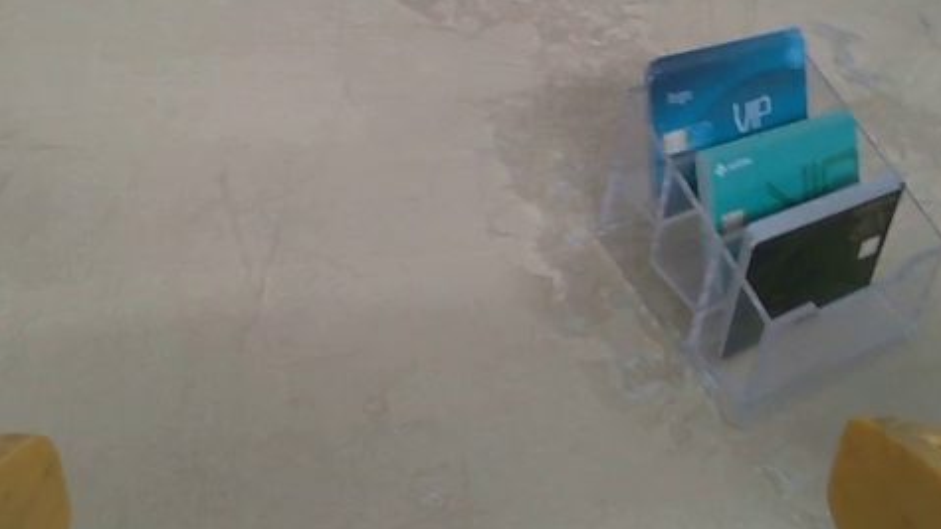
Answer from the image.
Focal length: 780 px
A vertical line starts at the photo's centre and slides sideways. To cross the black card near column 823, row 250 before reaching a side edge, which way should it slide, right or left? Answer: right
Shifting the gripper to the camera's left: is that moving closer to the black card near column 823, row 250? Answer: no
If the image were rotated a full 360 degrees, which side would the teal card near column 779, row 175 be on, right or left? Answer: right
